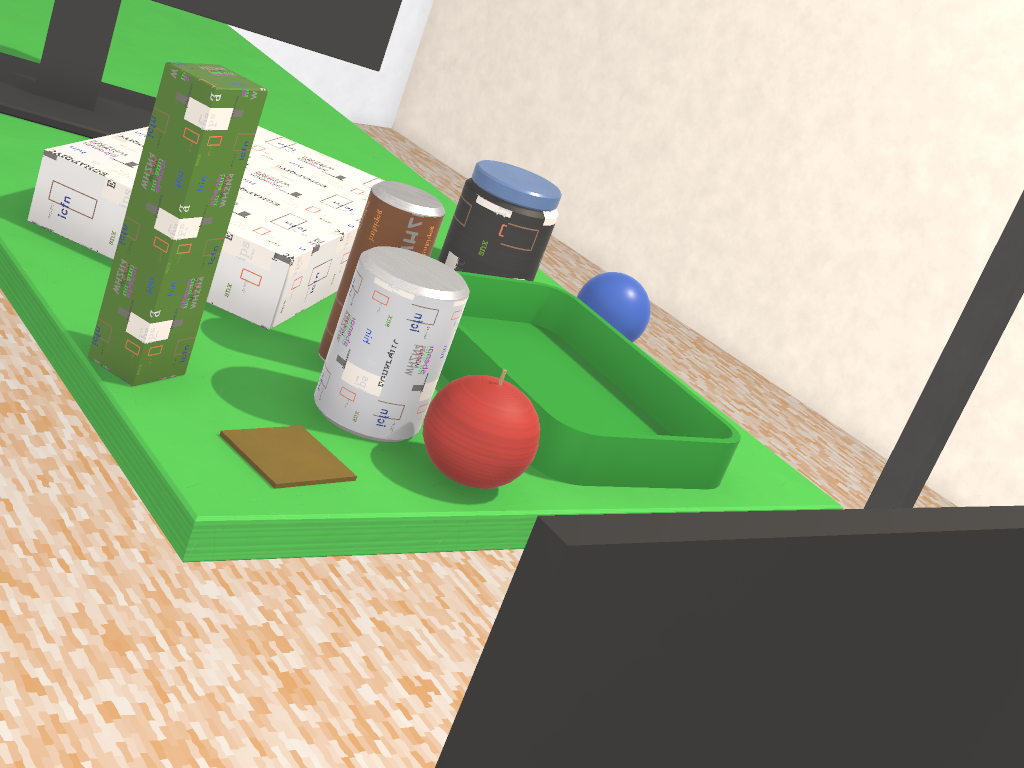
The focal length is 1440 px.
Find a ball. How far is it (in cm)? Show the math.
Location: (618, 302)
Edges: (593, 278), (647, 322)
Span in pixels = sqrt((647 - 593)^2 + (322 - 278)^2) = 70 px
True span ≈ 6.0 cm
Depth = focal length * true span / span in pixels = 1440 * 6.0 / 70 = 123.4 cm
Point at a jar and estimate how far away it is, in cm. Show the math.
Location: (501, 222)
Edges: (456, 207), (548, 240)
Span in pixels = sqrt((548 - 456)^2 + (240 - 207)^2) = 98 px
True span ≈ 8.7 cm
Depth = focal length * true span / span in pixels = 1440 * 8.7 / 98 = 127.8 cm
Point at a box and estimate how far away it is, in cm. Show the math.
Location: (176, 221)
Edges: (127, 382), (220, 65)
Span in pixels = sqrt((220 - 127)^2 + (382 - 65)^2) = 330 px
True span ≈ 20.1 cm
Depth = focal length * true span / span in pixels = 1440 * 20.1 / 330 = 87.7 cm
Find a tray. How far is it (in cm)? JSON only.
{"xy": [589, 390], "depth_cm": 114.9}
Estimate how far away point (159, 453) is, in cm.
82.2
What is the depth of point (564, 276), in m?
4.434
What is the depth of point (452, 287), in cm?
91.6
